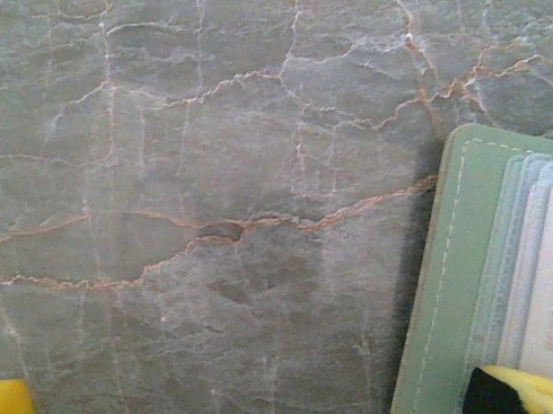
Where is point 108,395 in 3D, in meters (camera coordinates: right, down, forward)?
(-0.039, 0.044, 0.099)

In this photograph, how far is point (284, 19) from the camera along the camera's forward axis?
10.7 cm

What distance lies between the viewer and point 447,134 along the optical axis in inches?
4.21

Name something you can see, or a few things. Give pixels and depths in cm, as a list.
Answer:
- card holder [450,327]: 9.4 cm

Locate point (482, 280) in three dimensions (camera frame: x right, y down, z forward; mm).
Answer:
(43, 15, 95)

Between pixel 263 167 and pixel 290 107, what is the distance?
0.01 meters

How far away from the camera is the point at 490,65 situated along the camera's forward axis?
0.11 m

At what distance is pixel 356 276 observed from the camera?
0.340ft

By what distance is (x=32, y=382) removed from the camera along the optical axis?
0.10 m

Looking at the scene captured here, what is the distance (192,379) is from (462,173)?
0.07m

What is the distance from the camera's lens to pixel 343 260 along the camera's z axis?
0.10m

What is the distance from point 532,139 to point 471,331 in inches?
1.72

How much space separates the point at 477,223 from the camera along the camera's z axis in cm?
9.6

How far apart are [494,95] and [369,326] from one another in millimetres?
61

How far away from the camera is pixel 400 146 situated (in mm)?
106
